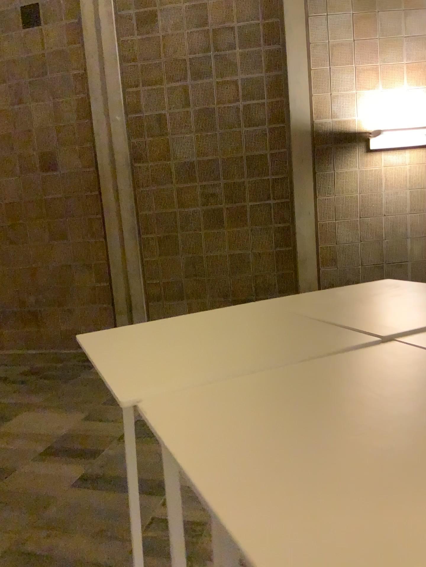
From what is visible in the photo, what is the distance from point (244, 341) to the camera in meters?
1.14

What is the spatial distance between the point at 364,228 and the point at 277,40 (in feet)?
6.90

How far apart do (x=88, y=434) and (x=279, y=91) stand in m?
3.68

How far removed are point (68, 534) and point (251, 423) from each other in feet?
6.68

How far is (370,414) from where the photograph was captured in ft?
2.32

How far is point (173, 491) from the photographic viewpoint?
1174 mm

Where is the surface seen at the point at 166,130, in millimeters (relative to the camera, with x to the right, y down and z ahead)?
(-481, -1547, 4965)

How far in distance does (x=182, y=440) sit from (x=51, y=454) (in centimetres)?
280

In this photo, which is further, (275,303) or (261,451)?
(275,303)

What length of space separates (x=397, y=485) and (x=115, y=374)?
61cm

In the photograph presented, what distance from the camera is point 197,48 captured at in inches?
189

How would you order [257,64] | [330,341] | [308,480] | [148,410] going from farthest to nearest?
1. [257,64]
2. [330,341]
3. [148,410]
4. [308,480]

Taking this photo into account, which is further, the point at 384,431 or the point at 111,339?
the point at 111,339

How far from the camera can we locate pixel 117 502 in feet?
8.24

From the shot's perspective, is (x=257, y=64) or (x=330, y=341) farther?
(x=257, y=64)

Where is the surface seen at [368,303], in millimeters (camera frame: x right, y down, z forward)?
(471, 79, 1422)

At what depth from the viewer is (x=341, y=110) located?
4895 millimetres

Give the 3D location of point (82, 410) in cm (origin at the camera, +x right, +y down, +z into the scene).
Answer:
(-104, 107, 378)

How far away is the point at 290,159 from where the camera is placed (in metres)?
4.86

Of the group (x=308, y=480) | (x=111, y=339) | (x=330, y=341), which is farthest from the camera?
(x=111, y=339)

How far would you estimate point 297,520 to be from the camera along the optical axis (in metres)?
0.48

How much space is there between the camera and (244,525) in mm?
489

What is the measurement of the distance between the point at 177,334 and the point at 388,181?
429cm
